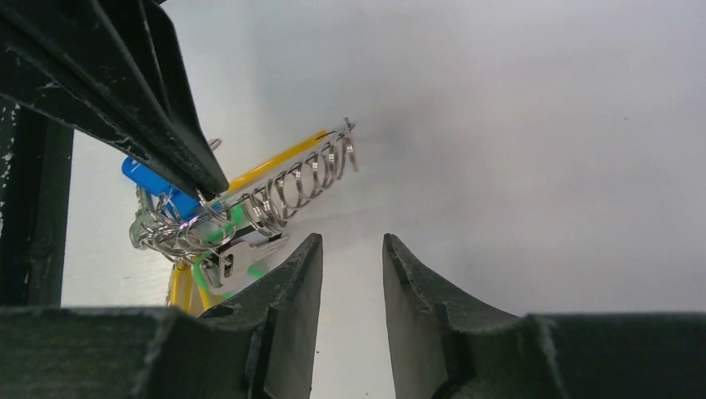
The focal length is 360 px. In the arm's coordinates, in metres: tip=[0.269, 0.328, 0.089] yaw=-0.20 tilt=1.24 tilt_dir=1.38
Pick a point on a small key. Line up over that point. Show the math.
Small key: at (243, 253)
Where the gripper would land: (355, 272)
Gap right in the image ≈ -0.059 m
Gap up in the image ≈ 0.003 m
Image right, in the arm's axes = (cos(yaw), sin(yaw)) = (cos(-0.20), sin(-0.20)) = (0.980, -0.199)
Image up, in the arm's axes = (-sin(yaw), cos(yaw)) = (0.199, 0.980)
Move = gap right × image right + gap up × image up = -0.059 × (0.980, -0.199) + 0.003 × (0.199, 0.980) = (-0.057, 0.015) m
Goal = tip + move = (0.269, 0.328) + (-0.057, 0.015) = (0.212, 0.343) m
Length of the move = √((-0.057)² + 0.015²) = 0.059 m
Lined up to begin with (within 0.02 m)? 0.059 ≥ 0.02, so no
